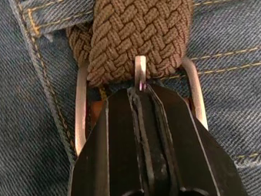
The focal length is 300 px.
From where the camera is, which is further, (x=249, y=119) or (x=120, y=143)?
(x=249, y=119)

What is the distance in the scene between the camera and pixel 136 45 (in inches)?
3.56

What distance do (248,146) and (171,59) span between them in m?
0.04

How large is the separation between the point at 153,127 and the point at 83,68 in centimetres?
3.8

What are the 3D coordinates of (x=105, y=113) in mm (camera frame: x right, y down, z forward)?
(-7, 4, 76)

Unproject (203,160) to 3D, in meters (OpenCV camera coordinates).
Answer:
(0.015, 0.013, 0.063)

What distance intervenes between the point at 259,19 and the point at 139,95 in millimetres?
59

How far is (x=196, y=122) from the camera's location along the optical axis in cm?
7.1

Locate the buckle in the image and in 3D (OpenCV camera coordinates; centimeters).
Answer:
(195, 95), at (1.9, -0.1, 9.1)

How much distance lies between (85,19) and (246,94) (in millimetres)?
61

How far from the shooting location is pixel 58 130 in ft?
0.34

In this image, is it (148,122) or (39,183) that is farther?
(39,183)

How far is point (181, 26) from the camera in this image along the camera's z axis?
9.2 cm

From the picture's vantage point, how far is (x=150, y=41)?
9.0 centimetres

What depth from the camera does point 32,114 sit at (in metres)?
0.11

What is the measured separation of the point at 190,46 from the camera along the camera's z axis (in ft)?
0.36

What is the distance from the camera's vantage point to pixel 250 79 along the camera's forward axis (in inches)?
4.13

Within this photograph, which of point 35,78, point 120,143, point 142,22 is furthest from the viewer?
point 35,78
